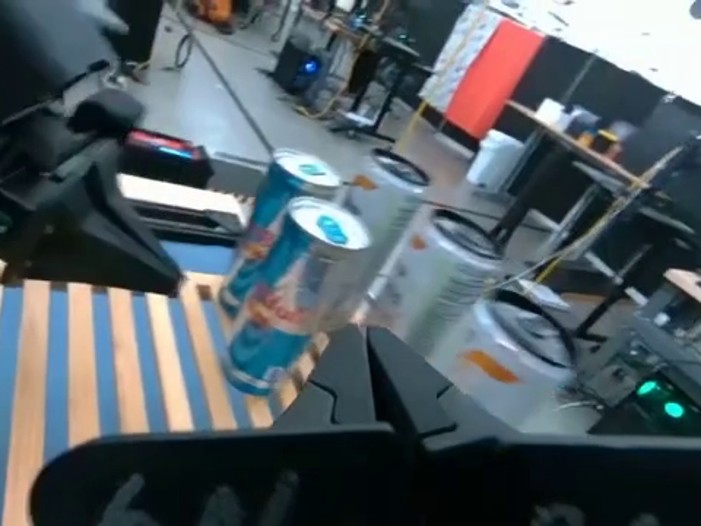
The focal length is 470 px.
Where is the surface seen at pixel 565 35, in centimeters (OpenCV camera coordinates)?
(204.2, -216.0, 456.8)

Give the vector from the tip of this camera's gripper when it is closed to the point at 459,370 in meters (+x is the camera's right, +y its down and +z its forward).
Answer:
(0.054, 0.039, 0.148)

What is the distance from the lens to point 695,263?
2704 mm

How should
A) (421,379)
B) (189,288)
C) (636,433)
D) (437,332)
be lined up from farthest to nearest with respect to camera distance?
(636,433), (189,288), (437,332), (421,379)

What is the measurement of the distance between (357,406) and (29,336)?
0.958ft

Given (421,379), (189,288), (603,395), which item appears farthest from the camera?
(603,395)

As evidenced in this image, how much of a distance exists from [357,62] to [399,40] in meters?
0.466

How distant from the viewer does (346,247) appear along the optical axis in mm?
280

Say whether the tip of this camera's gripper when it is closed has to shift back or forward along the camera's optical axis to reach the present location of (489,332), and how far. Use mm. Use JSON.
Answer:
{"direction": "forward", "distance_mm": 129}

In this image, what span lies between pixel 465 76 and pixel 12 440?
556.5 cm

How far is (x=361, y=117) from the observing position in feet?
15.586

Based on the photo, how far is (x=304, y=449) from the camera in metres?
0.037

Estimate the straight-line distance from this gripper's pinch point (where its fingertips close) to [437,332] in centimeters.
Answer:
21.5

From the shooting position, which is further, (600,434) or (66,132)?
(600,434)

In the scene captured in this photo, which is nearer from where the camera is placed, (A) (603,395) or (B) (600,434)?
(B) (600,434)

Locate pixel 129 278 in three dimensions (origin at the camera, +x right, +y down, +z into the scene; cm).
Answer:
(-11.0, 0.8, 22.7)

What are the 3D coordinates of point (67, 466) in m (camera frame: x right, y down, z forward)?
(-0.021, 0.015, 0.034)

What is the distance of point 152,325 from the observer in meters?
0.334

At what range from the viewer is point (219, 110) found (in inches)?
140.48

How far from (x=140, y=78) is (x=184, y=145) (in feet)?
5.916

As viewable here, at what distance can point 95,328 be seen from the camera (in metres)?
0.310

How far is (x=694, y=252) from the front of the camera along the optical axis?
269.9cm

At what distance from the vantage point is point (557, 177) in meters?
3.689

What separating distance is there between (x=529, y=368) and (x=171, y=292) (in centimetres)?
18.1

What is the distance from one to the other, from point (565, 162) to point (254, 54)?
11.563ft

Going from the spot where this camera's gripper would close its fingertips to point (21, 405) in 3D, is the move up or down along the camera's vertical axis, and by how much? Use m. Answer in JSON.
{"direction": "down", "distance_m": 0.058}
